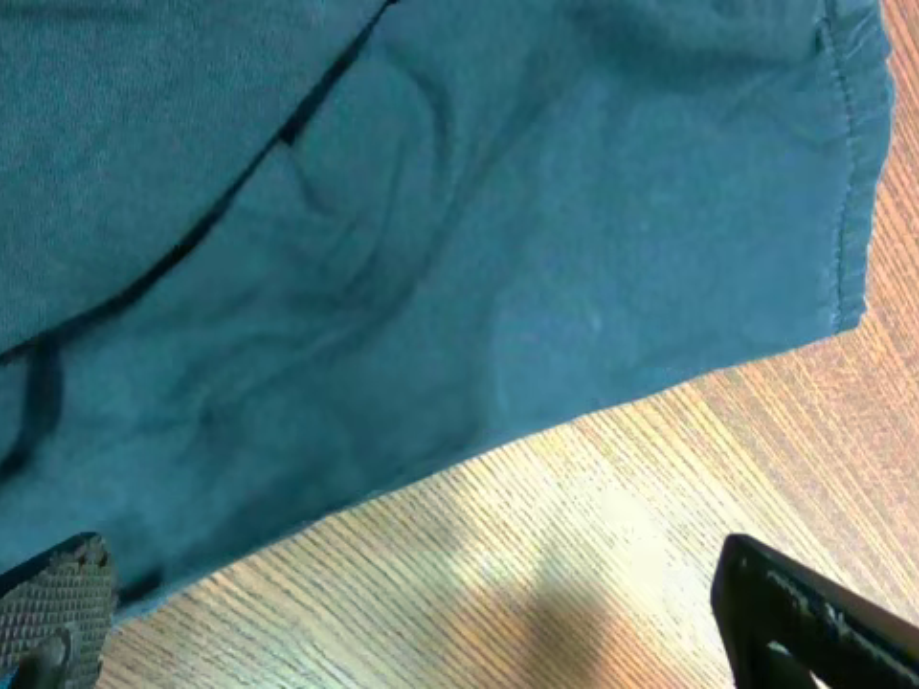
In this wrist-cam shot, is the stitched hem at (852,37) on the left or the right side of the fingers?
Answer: Right, as far as I can tell.
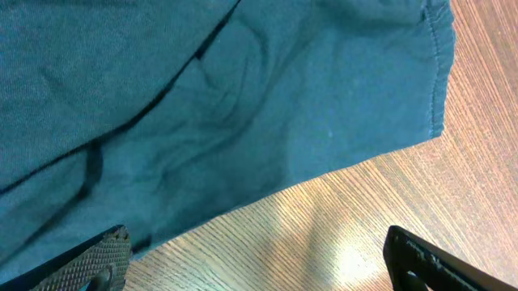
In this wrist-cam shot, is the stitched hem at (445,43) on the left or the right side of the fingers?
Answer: Right, as far as I can tell.
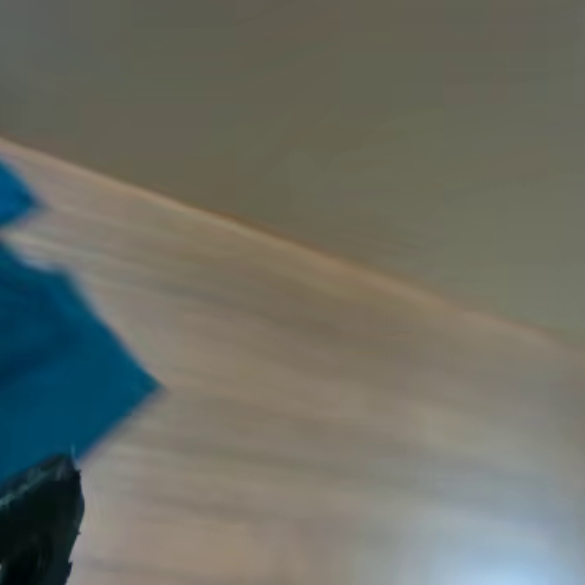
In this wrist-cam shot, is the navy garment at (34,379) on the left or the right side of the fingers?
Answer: Left, as far as I can tell.
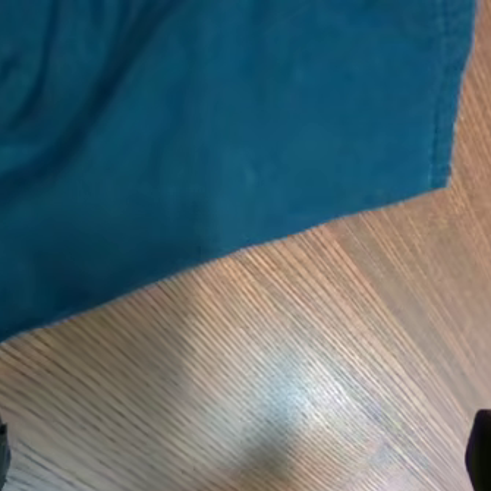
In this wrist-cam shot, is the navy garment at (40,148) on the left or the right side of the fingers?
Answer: Left, as far as I can tell.
